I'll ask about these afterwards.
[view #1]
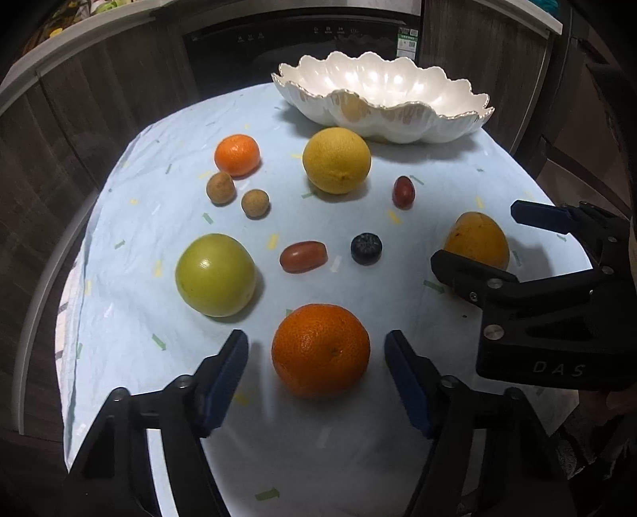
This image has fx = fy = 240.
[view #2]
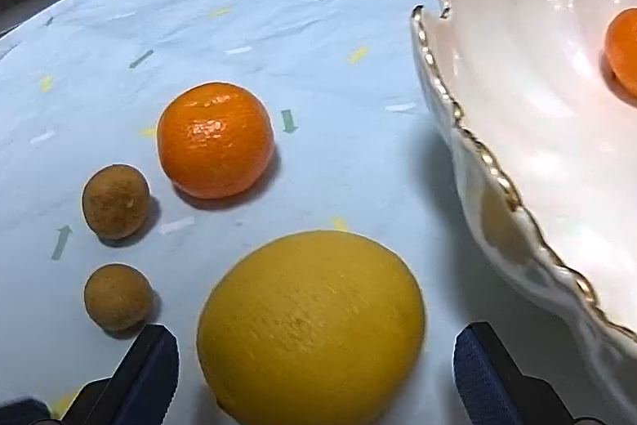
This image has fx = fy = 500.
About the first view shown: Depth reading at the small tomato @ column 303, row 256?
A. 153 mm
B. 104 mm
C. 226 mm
A.

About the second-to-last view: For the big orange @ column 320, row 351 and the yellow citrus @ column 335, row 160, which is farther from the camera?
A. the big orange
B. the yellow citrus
B.

